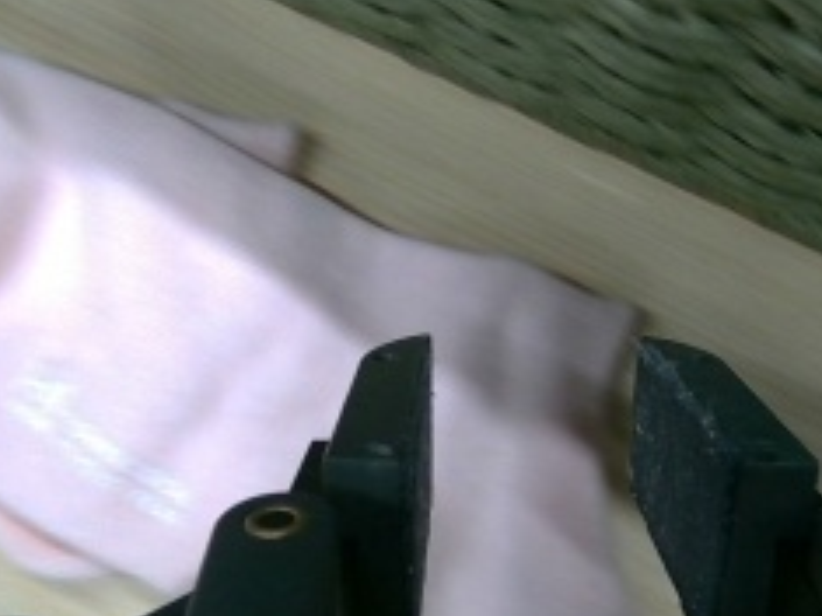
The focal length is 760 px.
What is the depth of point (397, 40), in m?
0.154
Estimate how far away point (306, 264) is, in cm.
14.8
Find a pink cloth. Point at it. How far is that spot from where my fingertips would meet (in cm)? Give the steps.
Where the fingertips would meet: pixel (527, 397), depth: about 11.2 cm
Pink cloth: pixel (85, 302), depth: about 14.5 cm
Ahead = object depth - fingertip depth = 14.5 - 11.2 = 3.3 cm
Right of the fingertips: about -8.2 cm
Down from the fingertips: about -1.6 cm
Total distance = sqrt(ahead^2 + right^2 + down^2) = sqrt(3.3^2 + (-8.2)^2 + (-1.6)^2) = 9.0 cm
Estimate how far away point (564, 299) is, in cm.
15.0
